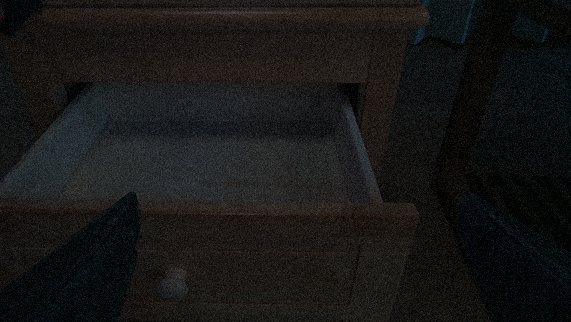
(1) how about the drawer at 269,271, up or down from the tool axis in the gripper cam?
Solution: down
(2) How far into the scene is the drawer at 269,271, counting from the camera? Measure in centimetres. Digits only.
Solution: 31
